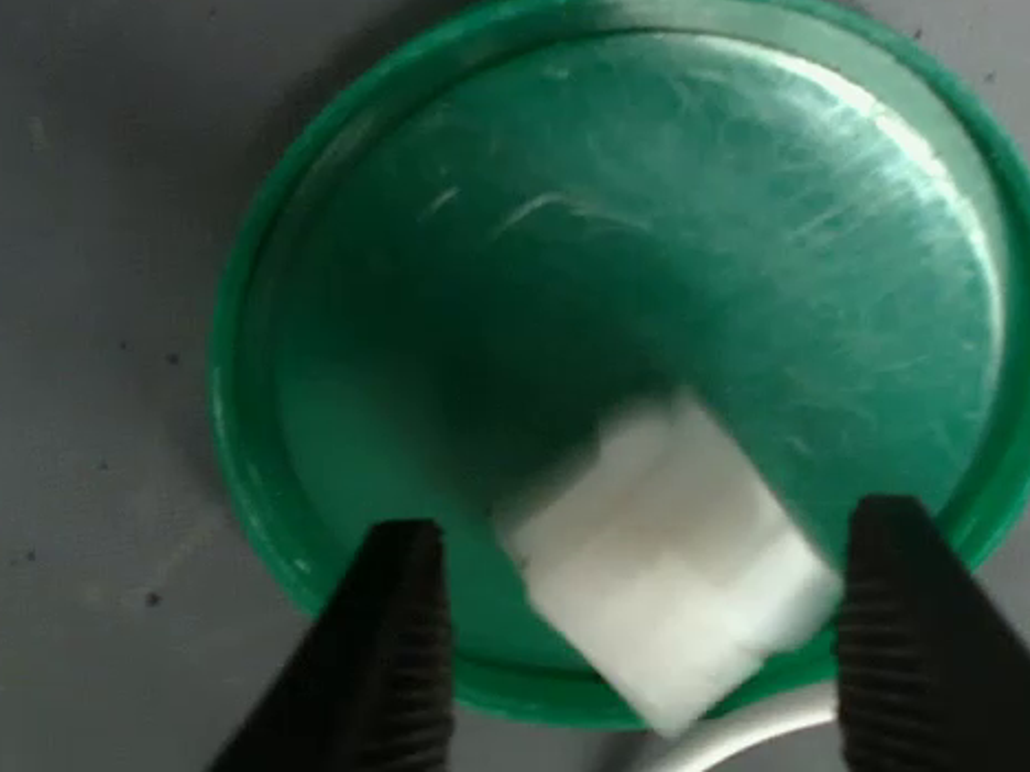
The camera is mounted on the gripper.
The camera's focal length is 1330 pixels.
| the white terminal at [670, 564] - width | 0.027 m |
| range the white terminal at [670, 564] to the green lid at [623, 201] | 0.038 m |
